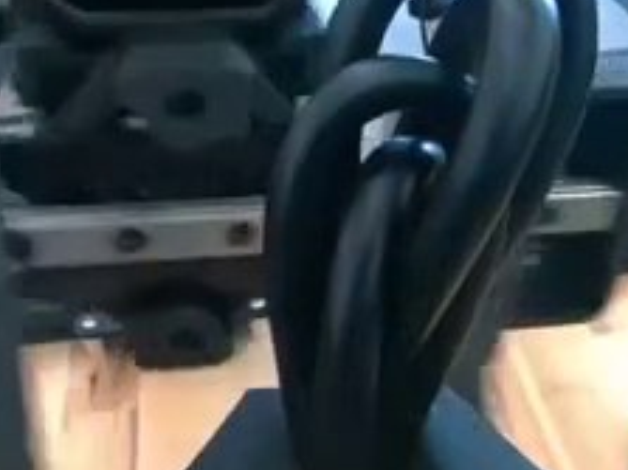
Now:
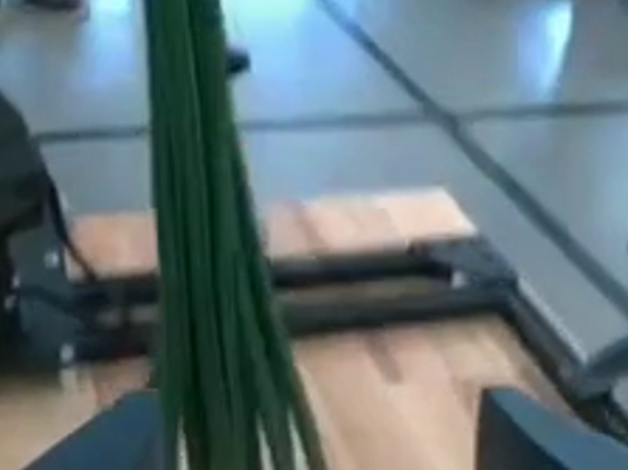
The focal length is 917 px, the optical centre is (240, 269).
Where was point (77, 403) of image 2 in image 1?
[268, 352]
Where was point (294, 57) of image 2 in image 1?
out of view
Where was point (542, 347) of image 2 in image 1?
out of view
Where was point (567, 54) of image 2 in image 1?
out of view
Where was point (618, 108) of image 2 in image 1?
out of view
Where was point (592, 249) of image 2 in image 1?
out of view
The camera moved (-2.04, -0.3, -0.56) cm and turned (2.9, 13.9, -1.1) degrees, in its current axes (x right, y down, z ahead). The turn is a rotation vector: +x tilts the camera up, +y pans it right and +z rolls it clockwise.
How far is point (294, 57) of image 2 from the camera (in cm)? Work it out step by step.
Match in image 1: out of view, so can't triangulate
Depth ≈ 337.5 cm
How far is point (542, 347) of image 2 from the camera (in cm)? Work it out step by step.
Match in image 1: out of view, so can't triangulate
Depth ≈ 61.2 cm
